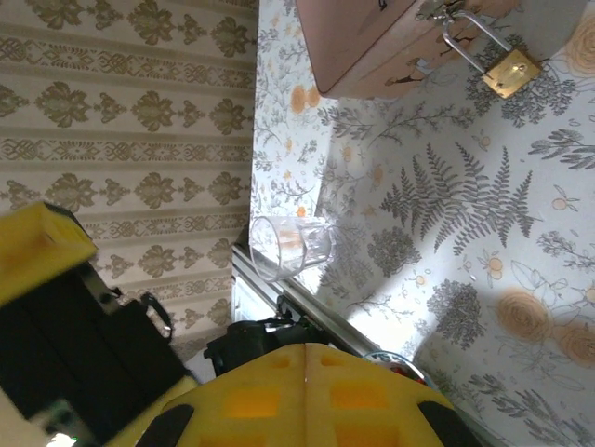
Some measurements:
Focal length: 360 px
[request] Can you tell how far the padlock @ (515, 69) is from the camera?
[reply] 9.8 in
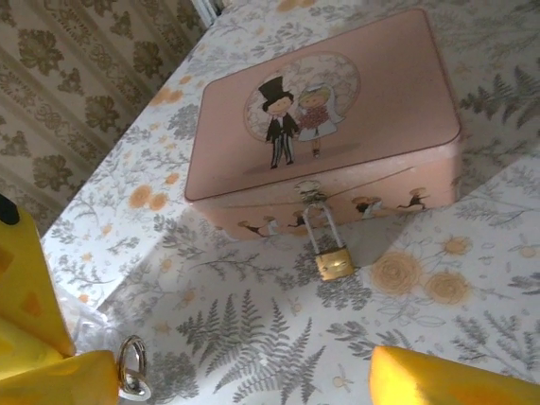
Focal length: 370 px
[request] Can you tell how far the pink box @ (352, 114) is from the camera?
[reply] 12.5 in
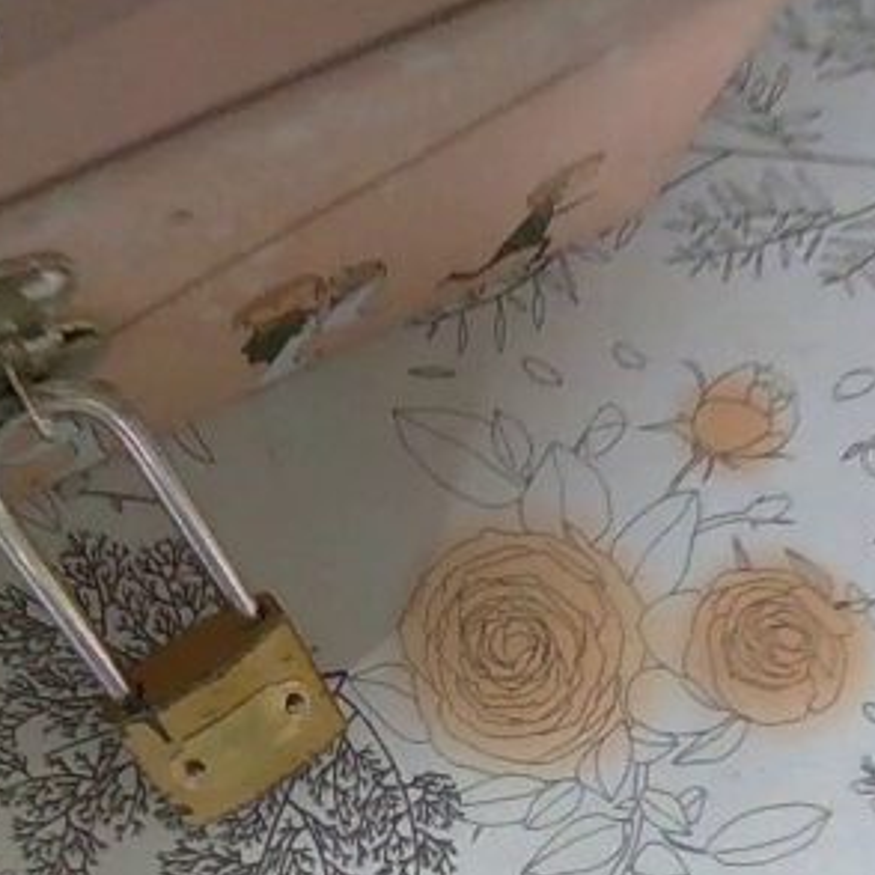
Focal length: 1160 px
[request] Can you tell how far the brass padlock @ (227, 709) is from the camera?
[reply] 6.6 in
